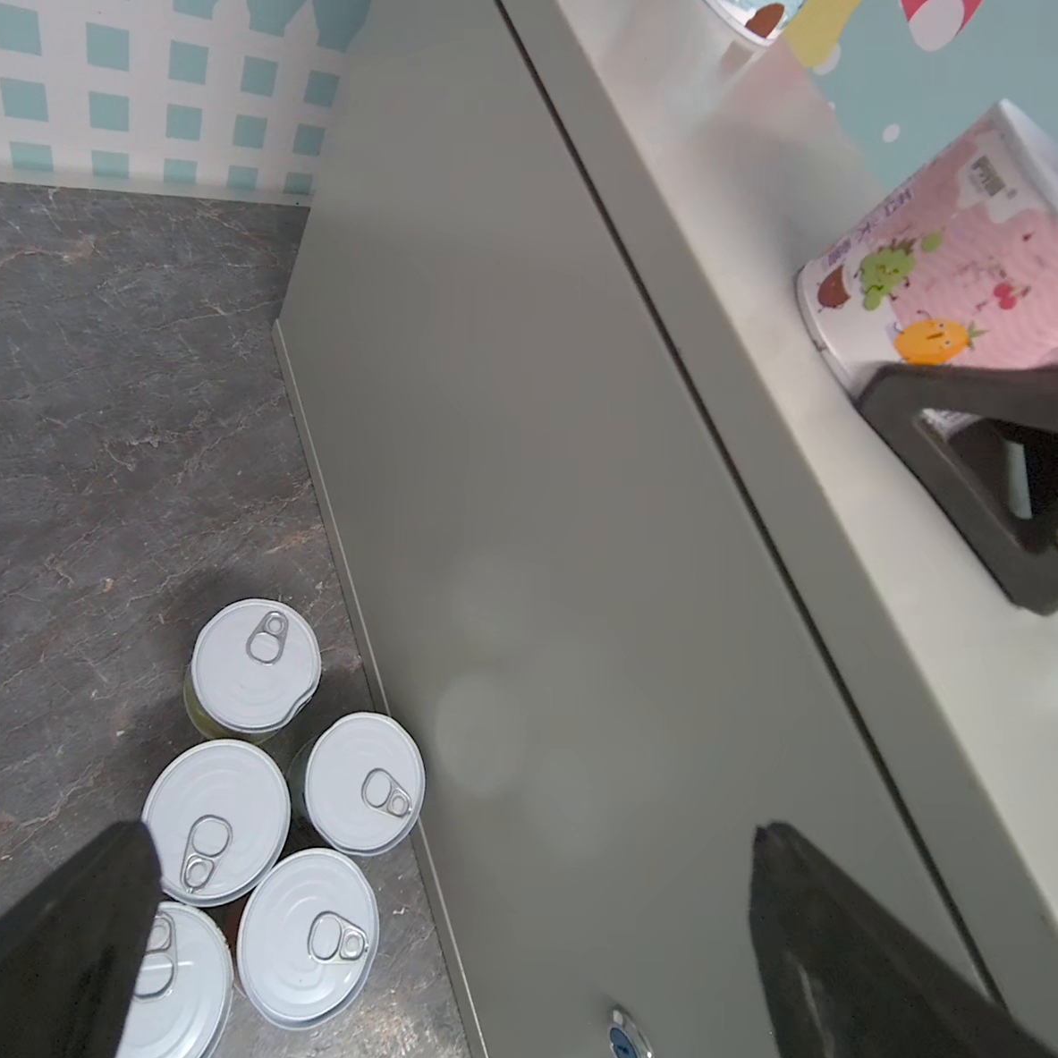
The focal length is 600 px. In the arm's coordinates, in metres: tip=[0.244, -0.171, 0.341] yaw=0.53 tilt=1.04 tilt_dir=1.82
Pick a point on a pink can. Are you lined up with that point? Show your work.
Pink can: at (969, 271)
Where the gripper would land if lowered straight down: (212, 877)
Gap right in the image ≈ 0.134 m
Gap up in the image ≈ 0.132 m
Image right, in the arm's axes = (cos(yaw), sin(yaw)) = (cos(0.53), sin(0.53)) = (0.863, 0.506)
Image up, in the arm's axes = (-sin(yaw), cos(yaw)) = (-0.506, 0.863)
Move = gap right · image right + gap up · image up = 0.134 · (0.863, 0.506) + 0.132 · (-0.506, 0.863) = (0.049, 0.182) m
Target = tip + move = (0.244, -0.171) + (0.049, 0.182) = (0.293, 0.011) m
Distance to move = √(0.049² + 0.182²) = 0.188 m
Lined up (within 0.02 m)? 0.188 ≥ 0.02, so no
